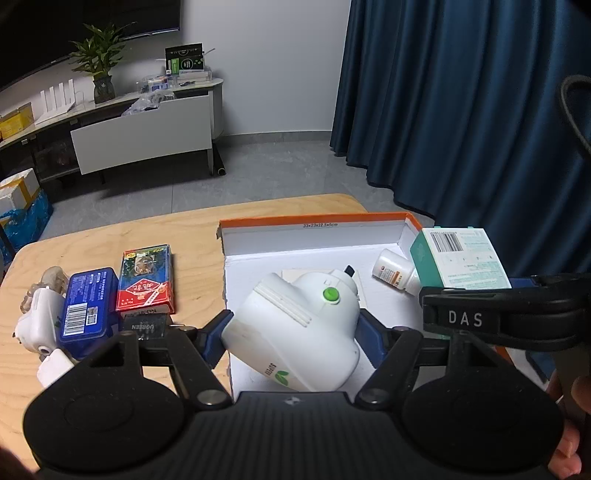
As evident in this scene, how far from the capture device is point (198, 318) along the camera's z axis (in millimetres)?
240

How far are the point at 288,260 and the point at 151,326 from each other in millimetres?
160

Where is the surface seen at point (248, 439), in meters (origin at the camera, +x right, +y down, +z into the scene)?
(-0.010, 0.038, 0.046)

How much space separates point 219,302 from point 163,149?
3.069ft

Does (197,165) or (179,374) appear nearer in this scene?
(179,374)

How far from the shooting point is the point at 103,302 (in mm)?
202

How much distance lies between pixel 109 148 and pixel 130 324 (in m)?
0.98

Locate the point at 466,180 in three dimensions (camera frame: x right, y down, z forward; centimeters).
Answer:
(58.5, -25.4, 79.9)

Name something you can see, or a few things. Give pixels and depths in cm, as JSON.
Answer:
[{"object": "green button", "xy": [331, 294], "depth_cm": 12.1}, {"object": "black charger", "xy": [146, 325], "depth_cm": 20.4}, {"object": "red card pack", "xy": [146, 281], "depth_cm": 24.2}, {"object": "wooden table", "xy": [111, 236], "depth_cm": 31.2}, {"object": "small white pill bottle", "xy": [393, 273], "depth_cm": 26.9}, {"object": "blue tin", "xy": [87, 307], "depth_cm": 19.5}]

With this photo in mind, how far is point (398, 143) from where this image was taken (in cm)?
110.3

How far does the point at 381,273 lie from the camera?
0.28m

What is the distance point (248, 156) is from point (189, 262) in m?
1.22

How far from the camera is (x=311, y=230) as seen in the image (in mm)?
301

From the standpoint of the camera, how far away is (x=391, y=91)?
0.97m

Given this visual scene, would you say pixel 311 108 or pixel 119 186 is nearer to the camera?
pixel 119 186

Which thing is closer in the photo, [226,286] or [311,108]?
[226,286]

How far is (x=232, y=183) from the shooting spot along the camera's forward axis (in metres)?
1.18

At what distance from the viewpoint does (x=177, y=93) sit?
0.89 metres
